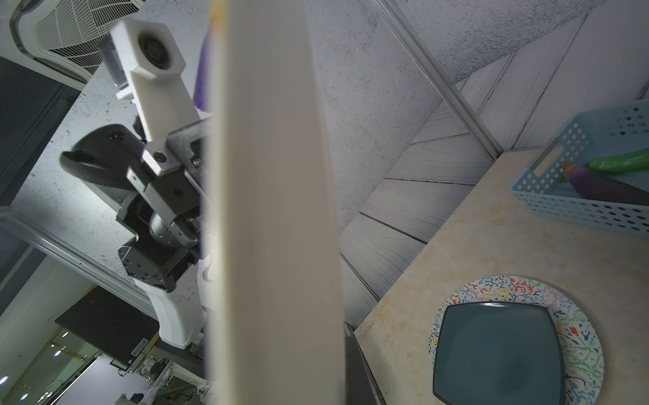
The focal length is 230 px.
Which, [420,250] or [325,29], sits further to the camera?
[420,250]

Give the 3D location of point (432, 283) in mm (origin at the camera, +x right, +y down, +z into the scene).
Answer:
(282, 165, 579)

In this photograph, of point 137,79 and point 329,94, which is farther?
point 329,94

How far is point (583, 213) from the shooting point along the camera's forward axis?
0.382 metres

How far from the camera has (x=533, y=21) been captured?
1.411 ft

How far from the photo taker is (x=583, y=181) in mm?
414

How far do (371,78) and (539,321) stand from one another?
601 millimetres

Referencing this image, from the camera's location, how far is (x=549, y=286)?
15.17 inches

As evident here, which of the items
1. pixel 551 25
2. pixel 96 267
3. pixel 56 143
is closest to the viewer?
pixel 551 25

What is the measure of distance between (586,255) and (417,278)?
1.056 feet

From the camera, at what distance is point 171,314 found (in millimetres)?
330

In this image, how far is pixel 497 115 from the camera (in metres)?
0.626

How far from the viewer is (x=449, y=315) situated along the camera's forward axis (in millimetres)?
468

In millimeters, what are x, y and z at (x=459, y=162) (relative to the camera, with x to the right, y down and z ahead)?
(433, -149, 712)

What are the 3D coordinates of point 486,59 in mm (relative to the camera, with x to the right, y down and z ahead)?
(391, -343, 539)

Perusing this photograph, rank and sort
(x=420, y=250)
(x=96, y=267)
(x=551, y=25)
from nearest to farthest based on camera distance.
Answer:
(x=551, y=25) < (x=96, y=267) < (x=420, y=250)

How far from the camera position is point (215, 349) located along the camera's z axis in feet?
0.221

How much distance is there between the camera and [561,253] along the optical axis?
0.406 meters

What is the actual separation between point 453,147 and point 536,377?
566mm

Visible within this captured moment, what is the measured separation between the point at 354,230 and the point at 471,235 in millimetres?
304

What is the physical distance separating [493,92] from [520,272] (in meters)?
0.430

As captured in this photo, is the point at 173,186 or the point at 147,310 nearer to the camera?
the point at 173,186

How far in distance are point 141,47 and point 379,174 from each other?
598 mm
